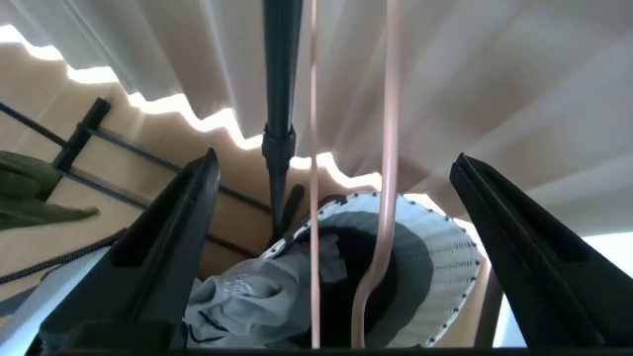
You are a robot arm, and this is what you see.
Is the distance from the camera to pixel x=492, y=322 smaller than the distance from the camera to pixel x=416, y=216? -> No
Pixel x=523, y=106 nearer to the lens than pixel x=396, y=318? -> Yes
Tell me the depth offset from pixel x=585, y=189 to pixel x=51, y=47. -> 0.348 m
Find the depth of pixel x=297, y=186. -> 1.022 m
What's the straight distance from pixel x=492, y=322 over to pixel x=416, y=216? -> 0.566 m
